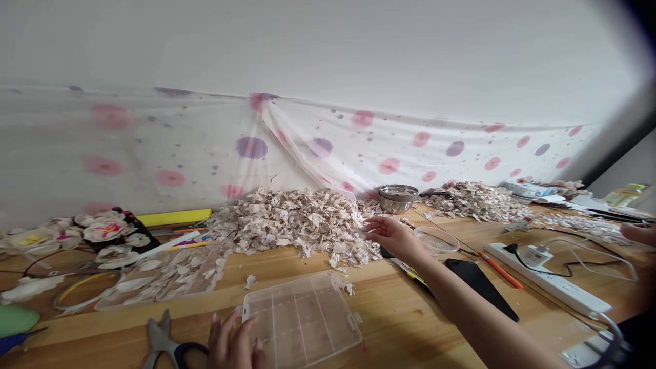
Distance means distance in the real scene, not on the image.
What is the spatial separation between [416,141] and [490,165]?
0.58 metres

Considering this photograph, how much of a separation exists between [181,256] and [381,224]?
1.723 ft

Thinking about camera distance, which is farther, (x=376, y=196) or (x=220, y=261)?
(x=376, y=196)

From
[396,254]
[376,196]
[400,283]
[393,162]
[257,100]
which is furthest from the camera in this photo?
[376,196]

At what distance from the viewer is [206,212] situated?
1.886 ft

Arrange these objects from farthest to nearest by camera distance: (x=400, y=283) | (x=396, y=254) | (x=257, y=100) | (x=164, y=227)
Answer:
(x=164, y=227)
(x=257, y=100)
(x=400, y=283)
(x=396, y=254)

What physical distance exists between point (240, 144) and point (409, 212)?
0.76 m

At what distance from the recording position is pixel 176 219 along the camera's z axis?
0.51 m

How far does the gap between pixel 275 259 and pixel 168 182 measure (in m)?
0.49

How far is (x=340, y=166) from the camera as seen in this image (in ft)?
2.06

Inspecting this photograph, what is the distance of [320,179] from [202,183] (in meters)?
0.41

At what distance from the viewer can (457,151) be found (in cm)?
74.0

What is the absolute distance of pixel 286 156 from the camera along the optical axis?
1.826 ft

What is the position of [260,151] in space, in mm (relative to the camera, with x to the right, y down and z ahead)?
(-229, -149, 528)

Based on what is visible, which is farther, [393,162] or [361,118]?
[393,162]

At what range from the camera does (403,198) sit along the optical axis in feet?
2.09

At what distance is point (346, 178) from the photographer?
663 millimetres

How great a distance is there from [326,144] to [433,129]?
1.480ft

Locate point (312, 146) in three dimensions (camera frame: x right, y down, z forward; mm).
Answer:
(-60, -177, 548)

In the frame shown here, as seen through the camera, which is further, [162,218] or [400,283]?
[162,218]

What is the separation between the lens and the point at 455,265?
1.12m

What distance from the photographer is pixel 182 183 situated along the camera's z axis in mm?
536

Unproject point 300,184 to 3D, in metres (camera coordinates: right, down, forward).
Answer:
(-0.117, -0.005, 0.645)
